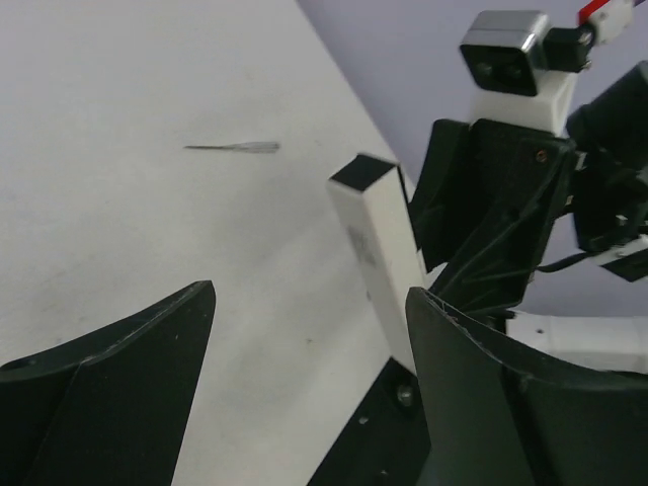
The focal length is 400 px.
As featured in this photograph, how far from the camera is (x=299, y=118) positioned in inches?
24.43

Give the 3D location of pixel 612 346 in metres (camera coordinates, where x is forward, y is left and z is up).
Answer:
(0.435, -0.321, -0.110)

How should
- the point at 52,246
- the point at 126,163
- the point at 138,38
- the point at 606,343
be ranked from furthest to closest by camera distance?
the point at 138,38 > the point at 606,343 > the point at 126,163 > the point at 52,246

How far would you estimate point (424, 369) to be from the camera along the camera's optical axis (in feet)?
0.40

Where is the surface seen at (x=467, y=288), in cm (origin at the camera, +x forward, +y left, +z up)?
(23.0, -8.4, -2.3)

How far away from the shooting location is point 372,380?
53.2 cm

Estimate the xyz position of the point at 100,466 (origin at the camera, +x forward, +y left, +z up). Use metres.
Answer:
(0.078, 0.044, -0.043)

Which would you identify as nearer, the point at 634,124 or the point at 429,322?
the point at 429,322

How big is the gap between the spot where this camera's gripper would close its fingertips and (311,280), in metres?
0.38

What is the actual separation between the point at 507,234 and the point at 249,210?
338 millimetres

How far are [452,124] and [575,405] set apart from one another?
0.751 ft

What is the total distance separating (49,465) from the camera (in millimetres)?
66

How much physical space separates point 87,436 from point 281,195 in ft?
1.58

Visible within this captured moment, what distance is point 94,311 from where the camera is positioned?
1.138ft

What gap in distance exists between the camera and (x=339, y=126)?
27.02 inches

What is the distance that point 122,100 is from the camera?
0.43 m

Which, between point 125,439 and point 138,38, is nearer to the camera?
point 125,439

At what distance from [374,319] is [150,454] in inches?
19.50

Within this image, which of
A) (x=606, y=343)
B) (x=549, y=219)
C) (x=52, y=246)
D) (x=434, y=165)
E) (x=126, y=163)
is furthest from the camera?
(x=606, y=343)

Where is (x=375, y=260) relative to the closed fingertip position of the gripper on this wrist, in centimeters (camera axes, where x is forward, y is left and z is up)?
(5.6, -3.2, 1.0)

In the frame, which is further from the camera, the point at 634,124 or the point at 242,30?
the point at 242,30

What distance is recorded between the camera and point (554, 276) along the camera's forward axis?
758mm

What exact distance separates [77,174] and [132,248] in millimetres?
86

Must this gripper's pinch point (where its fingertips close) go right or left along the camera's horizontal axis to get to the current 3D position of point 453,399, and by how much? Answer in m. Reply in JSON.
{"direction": "right", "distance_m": 0.037}

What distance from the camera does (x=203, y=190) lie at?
18.18 inches

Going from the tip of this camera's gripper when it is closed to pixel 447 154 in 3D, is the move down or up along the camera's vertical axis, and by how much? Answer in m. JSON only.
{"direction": "up", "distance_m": 0.076}

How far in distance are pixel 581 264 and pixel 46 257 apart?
81.1cm
